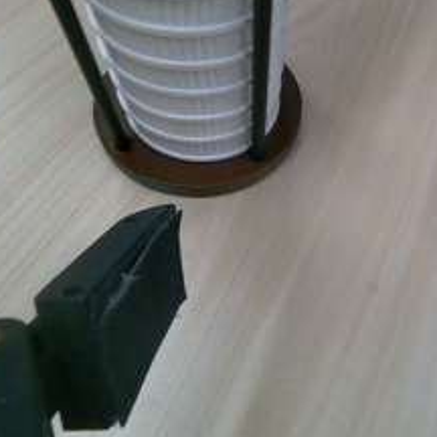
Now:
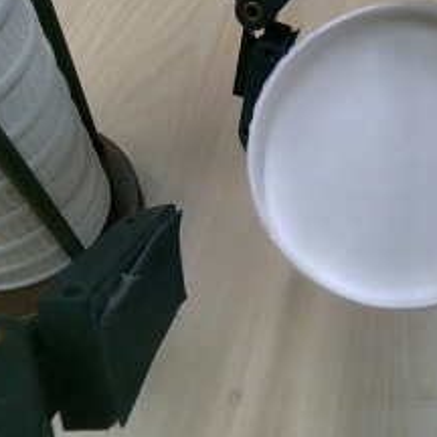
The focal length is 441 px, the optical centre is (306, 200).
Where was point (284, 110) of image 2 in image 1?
moved
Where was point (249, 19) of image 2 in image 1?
moved
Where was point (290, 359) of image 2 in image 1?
[420, 267]
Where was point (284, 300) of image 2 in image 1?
[418, 218]
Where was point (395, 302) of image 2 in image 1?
moved
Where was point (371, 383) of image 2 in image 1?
out of view
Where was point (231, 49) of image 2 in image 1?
out of view
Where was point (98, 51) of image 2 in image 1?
out of view
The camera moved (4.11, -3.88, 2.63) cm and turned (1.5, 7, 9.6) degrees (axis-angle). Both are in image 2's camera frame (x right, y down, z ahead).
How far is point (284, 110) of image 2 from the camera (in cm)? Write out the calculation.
Match in image 1: it moved, so can't triangulate
Depth ≈ 8.7 cm
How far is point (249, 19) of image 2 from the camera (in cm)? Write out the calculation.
Match in image 1: it moved, so can't triangulate
Depth ≈ 12.3 cm
